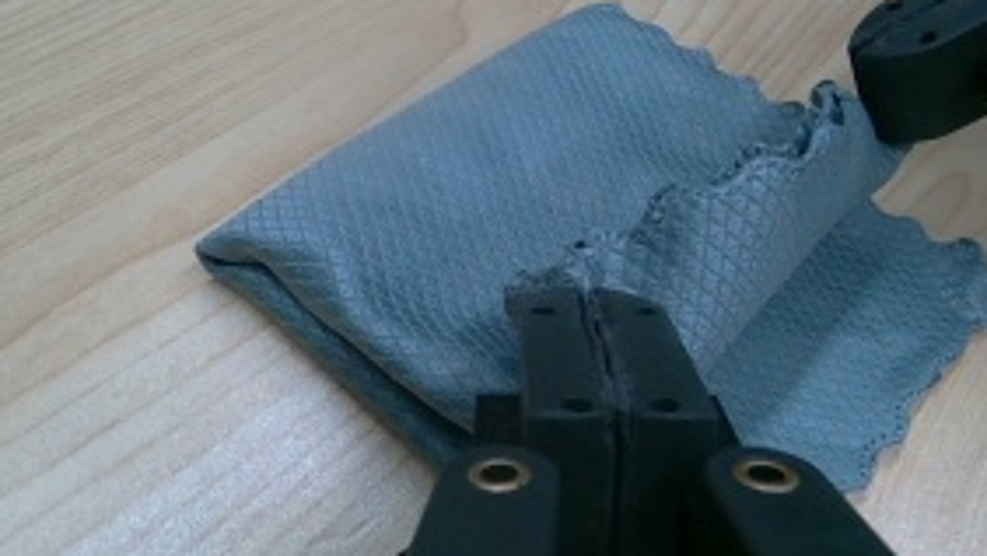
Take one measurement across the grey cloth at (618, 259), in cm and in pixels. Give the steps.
Physical size ≈ 12.2 cm
Opposite edges: (429, 98), (869, 471)
Size in the image = √((869 − 429)² + (471 − 98)²) = 577 px
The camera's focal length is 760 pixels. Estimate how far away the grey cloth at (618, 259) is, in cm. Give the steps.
Distance = focal length × physical size ÷ size in the image = 760 × 12.2 ÷ 577 = 16.1 cm
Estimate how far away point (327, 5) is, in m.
0.200
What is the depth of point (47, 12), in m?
0.185
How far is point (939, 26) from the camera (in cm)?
13.6
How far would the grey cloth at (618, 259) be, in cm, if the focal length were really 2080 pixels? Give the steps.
Distance = focal length × physical size ÷ size in the image = 2080 × 12.2 ÷ 577 = 44.0 cm
